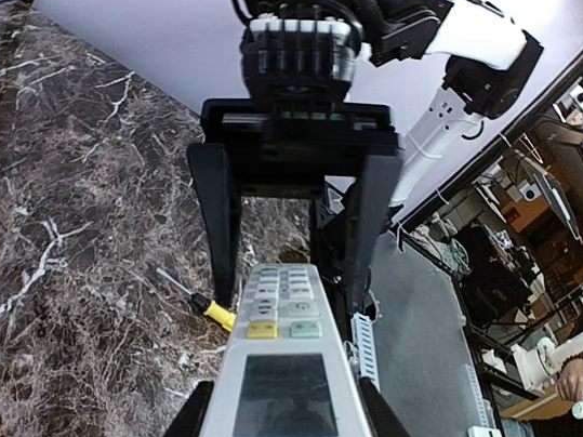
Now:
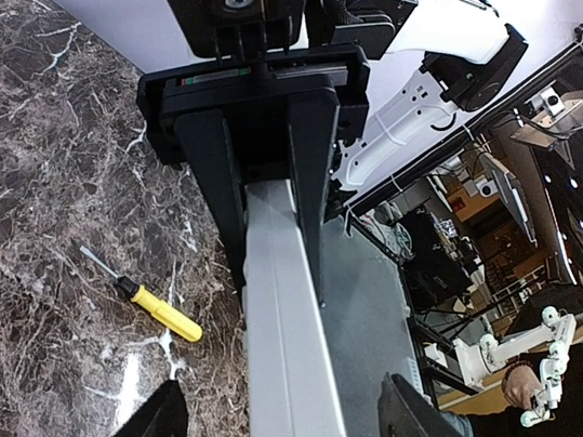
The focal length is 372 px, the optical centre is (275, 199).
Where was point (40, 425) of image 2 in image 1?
[125, 421]
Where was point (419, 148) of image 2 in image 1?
[459, 160]
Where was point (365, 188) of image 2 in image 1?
[412, 204]
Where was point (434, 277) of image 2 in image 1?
[493, 290]
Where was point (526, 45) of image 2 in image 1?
[541, 48]
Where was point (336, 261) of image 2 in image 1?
[391, 275]
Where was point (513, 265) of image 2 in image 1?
[573, 271]
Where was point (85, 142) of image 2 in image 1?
[152, 179]
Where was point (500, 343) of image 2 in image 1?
[557, 345]
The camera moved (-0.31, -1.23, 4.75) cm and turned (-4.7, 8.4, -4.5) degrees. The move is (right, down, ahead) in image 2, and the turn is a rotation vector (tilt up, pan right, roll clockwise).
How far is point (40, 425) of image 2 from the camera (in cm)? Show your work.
Same point in image 1: (125, 421)
Lens distortion: too large to triangulate
Depth ≈ 19.7 cm
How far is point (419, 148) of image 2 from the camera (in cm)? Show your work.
Same point in image 1: (459, 160)
Lens distortion: too large to triangulate
Depth ≈ 76.9 cm
